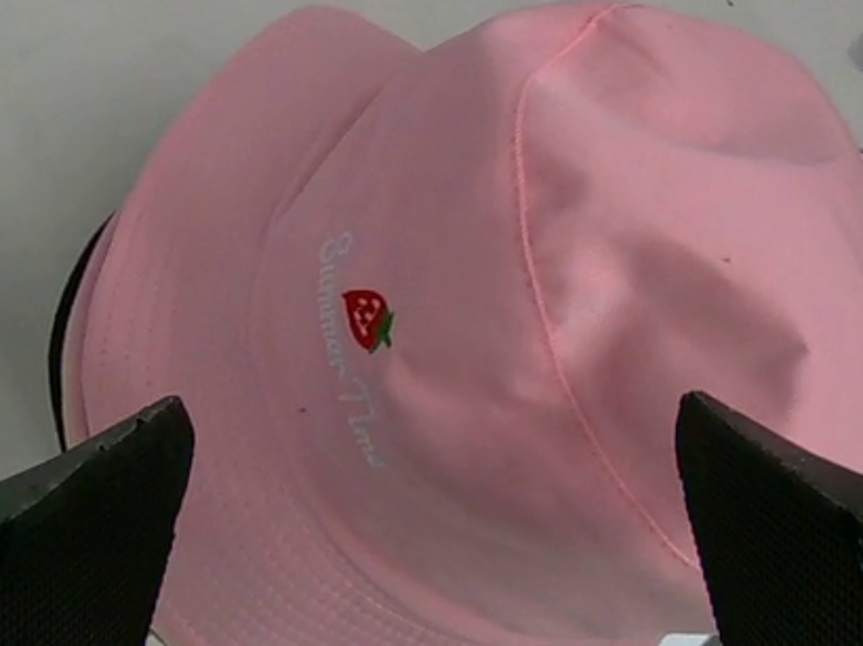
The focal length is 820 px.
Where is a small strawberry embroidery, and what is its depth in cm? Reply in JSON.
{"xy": [365, 306], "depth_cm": 19.3}
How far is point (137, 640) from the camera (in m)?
0.122
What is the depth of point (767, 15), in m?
0.564
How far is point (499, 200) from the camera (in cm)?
17.0
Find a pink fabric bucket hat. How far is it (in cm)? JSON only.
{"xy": [430, 285], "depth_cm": 17.9}
